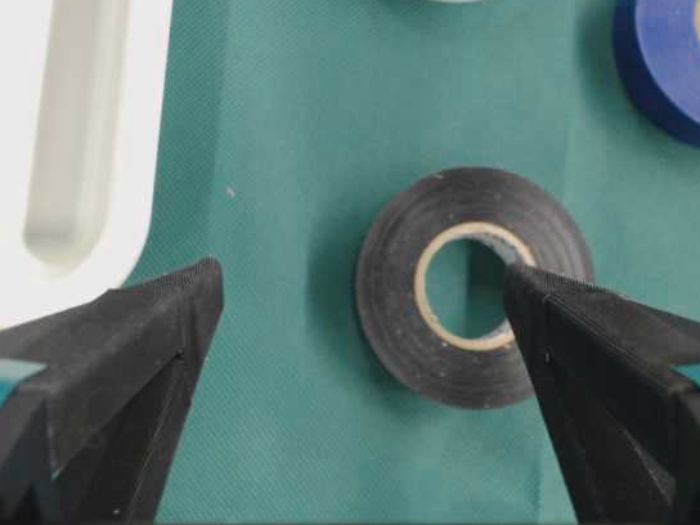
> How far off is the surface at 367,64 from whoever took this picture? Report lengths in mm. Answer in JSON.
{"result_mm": 257}
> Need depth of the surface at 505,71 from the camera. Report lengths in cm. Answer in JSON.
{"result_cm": 26.2}
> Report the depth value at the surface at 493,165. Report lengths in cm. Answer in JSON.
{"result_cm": 25.9}
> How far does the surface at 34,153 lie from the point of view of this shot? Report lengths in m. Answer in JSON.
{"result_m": 0.240}
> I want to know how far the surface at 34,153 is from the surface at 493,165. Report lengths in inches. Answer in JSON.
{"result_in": 5.5}
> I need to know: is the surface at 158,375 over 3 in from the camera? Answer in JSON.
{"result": true}
